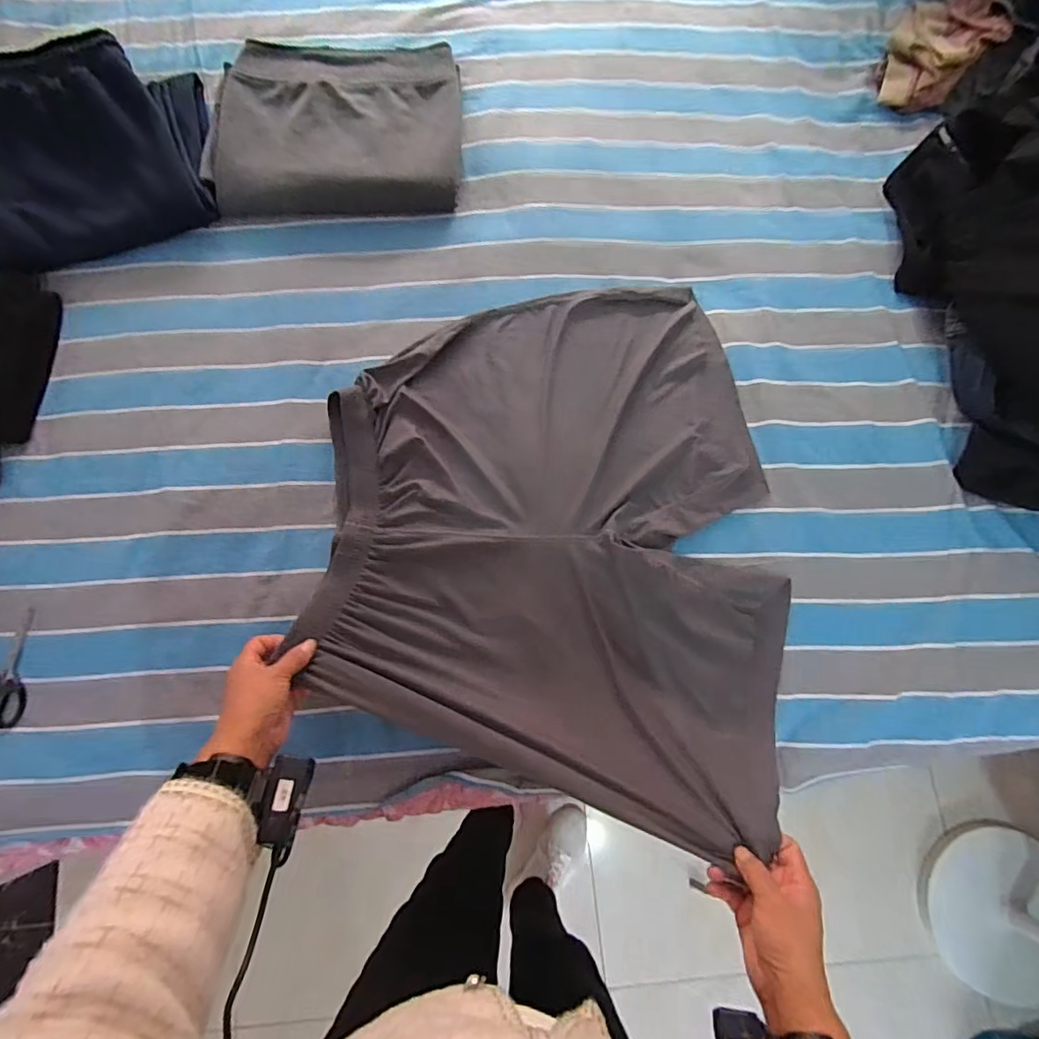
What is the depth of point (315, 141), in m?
0.741
